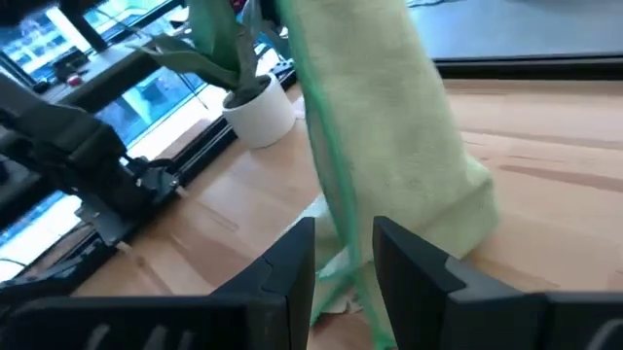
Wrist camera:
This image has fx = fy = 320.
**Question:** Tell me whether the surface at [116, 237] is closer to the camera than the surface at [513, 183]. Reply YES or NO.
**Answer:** NO.

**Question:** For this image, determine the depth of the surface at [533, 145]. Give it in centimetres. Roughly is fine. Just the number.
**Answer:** 29

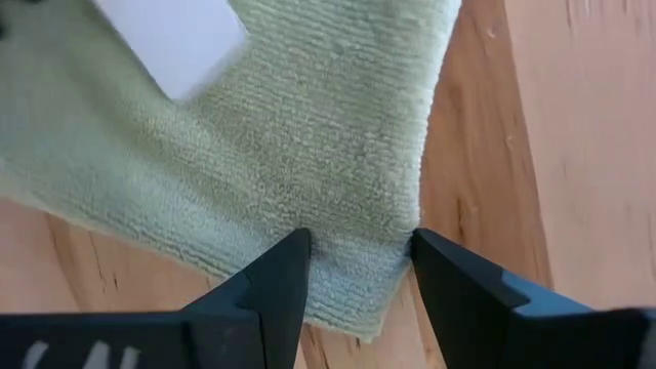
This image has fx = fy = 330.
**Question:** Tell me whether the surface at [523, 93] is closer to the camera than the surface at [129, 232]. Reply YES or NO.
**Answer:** YES.

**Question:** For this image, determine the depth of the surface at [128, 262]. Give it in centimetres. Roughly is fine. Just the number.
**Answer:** 13

